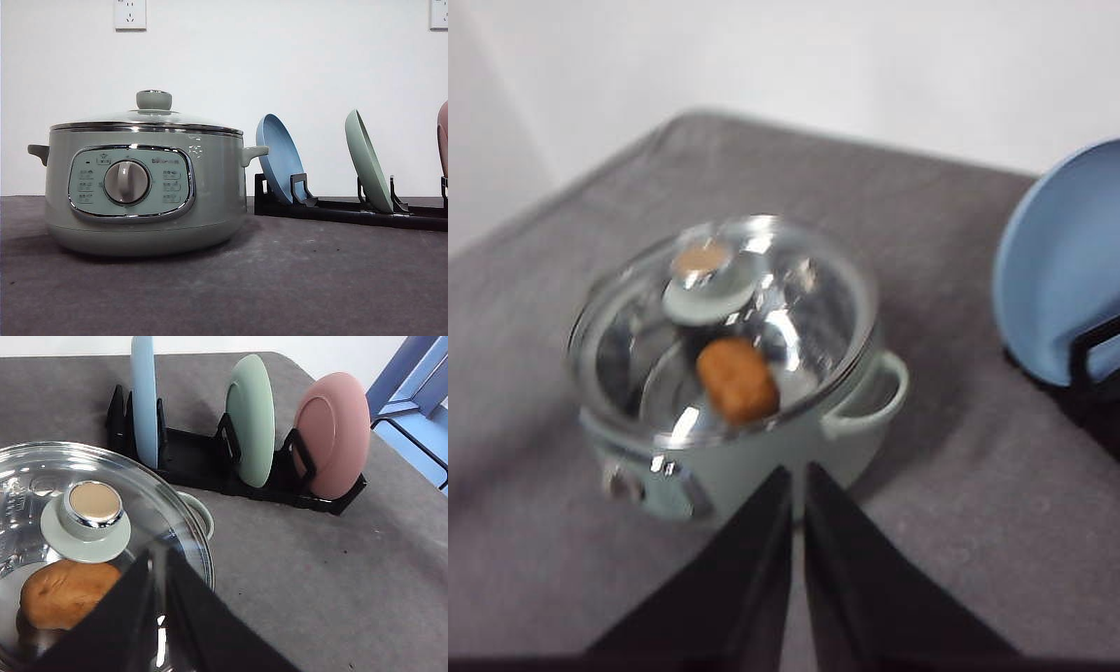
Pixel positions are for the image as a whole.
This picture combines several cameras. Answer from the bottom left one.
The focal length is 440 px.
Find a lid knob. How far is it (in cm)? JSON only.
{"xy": [94, 514], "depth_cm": 32.4}
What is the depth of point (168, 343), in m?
0.961
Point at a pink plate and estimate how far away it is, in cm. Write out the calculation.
Location: (331, 431)
Endpoints: (331, 374), (331, 499)
Apparent size = 499 − 374 = 125 px
Actual size ≈ 19.2 cm
Distance from the camera = focal length × actual size ÷ apparent size = 440 × 19.2 ÷ 125 = 67.6 cm
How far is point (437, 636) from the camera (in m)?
0.613
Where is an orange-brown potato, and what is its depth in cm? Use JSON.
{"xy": [68, 595], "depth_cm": 37.9}
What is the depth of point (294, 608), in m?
0.566
